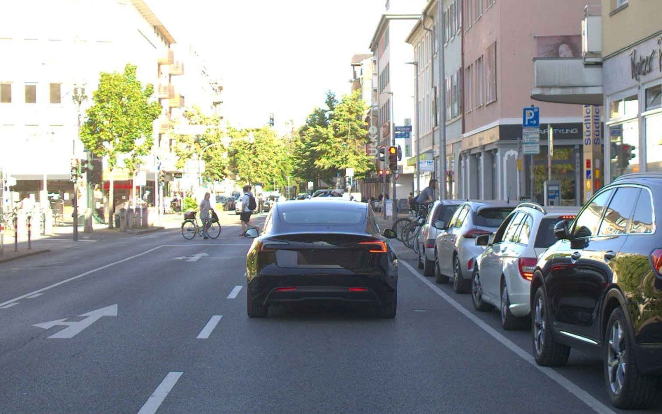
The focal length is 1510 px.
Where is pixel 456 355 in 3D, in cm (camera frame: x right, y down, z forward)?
(123, 144, 1468)

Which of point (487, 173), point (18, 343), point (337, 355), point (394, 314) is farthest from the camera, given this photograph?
point (487, 173)

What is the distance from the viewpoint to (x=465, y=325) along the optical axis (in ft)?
58.9

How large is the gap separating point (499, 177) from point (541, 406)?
47.1 m

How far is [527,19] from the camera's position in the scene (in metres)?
52.7

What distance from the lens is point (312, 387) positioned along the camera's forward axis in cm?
1203

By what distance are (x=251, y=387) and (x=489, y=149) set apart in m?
49.3

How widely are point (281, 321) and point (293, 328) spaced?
0.81 metres

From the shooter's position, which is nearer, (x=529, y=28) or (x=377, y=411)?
(x=377, y=411)

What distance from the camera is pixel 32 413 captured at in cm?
1068

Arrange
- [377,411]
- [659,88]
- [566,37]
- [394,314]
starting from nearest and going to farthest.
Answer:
[377,411] → [394,314] → [659,88] → [566,37]

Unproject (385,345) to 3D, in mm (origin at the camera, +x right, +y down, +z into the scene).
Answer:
(564, 1421, 15553)

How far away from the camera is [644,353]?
34.5 feet

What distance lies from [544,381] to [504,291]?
5.55 m

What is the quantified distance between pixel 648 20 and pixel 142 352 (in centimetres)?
1874

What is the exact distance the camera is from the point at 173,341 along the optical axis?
51.6 feet

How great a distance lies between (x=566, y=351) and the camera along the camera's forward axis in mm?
13124

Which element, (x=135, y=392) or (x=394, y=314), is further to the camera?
(x=394, y=314)

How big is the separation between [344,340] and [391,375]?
123 inches

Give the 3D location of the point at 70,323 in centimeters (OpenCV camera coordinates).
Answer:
(-311, 138, 1793)

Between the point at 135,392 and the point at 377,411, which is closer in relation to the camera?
the point at 377,411

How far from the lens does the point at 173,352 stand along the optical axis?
14770 mm

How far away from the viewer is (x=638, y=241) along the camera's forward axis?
10.9 m
